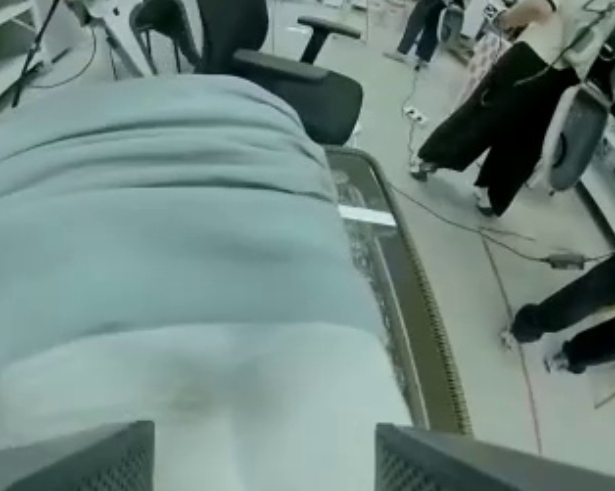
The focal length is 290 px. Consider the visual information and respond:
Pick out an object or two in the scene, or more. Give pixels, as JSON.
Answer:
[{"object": "white pillow", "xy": [224, 429]}]

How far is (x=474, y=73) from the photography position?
7.019ft

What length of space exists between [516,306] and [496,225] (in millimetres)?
539

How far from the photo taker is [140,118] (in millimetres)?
191

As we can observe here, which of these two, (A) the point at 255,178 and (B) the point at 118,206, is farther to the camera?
(A) the point at 255,178

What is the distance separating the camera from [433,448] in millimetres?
61

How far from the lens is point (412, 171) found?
176.8cm

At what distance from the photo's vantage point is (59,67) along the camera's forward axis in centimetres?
181.7

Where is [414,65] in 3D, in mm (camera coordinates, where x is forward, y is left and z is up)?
(3189, -1268, 2087)

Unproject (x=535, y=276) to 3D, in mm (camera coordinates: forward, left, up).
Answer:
(1525, -1321, -146)

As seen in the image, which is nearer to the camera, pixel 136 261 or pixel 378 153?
pixel 136 261

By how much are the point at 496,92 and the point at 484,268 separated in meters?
0.847

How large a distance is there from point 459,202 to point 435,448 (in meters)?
1.910

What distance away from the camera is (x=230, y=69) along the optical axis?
867 mm

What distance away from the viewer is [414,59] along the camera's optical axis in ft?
10.939

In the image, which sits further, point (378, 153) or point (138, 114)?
point (378, 153)

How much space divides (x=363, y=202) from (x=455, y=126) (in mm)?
1295

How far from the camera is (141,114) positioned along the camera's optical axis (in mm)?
193
